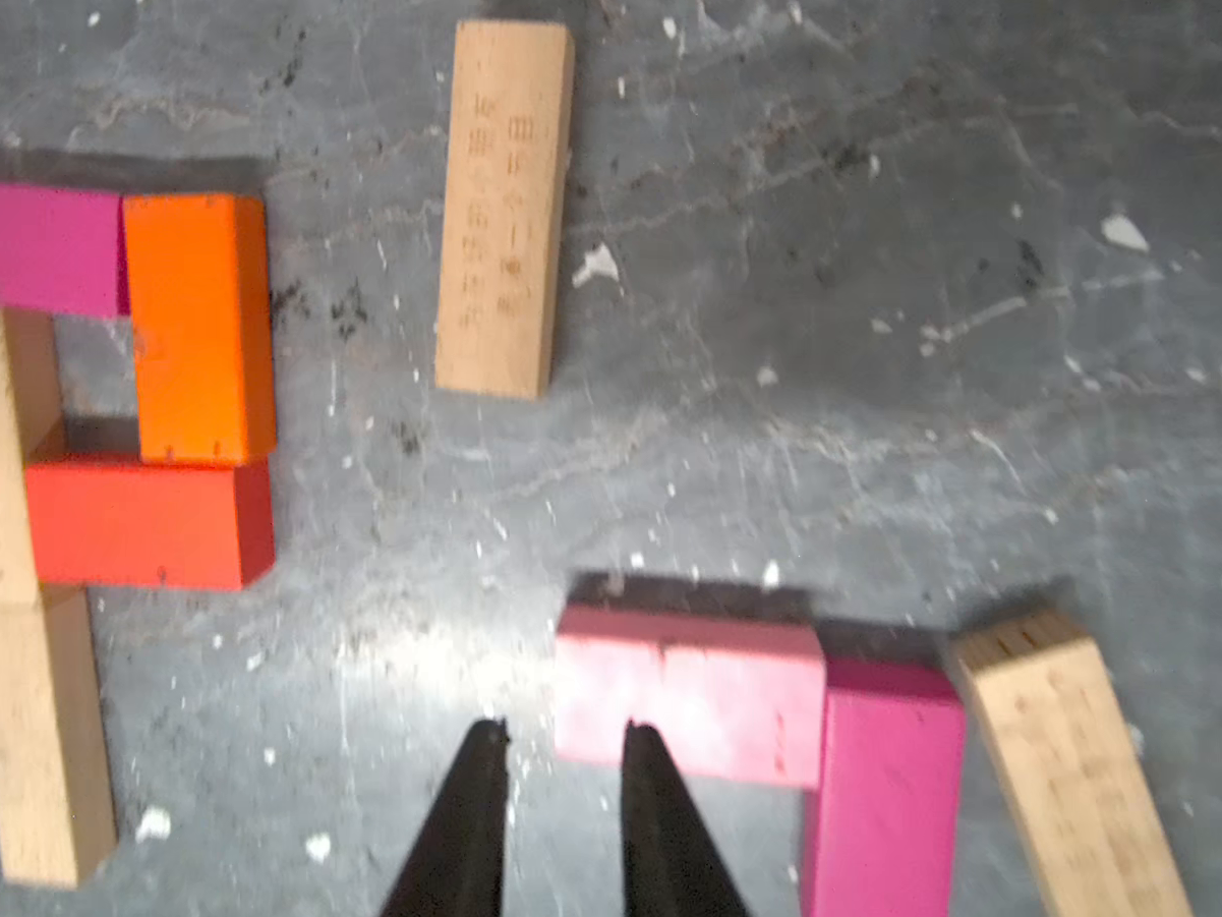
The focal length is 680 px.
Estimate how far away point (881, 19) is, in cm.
14.7
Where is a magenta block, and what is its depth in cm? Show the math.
Pixel: (875, 882)
Endpoints: (806, 809), (956, 824)
Size in pixels = √((956 - 806)² + (824 - 809)²) = 151 px
Physical size ≈ 3.1 cm
Depth = focal length × physical size / size in pixels = 680 × 3.1 / 151 = 14.0 cm
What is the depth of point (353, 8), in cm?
16.5
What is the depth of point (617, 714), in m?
0.157
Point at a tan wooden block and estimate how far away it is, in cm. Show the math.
Pixel: (516, 60)
Endpoints: (445, 204), (562, 212)
Size in pixels = √((562 - 445)² + (212 - 204)²) = 117 px
Physical size ≈ 2.6 cm
Depth = focal length × physical size / size in pixels = 680 × 2.6 / 117 = 15.1 cm
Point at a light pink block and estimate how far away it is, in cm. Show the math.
Pixel: (725, 683)
Endpoints: (555, 684), (823, 708)
Size in pixels = √((823 - 555)² + (708 - 684)²) = 269 px
Physical size ≈ 5.9 cm
Depth = focal length × physical size / size in pixels = 680 × 5.9 / 269 = 14.9 cm
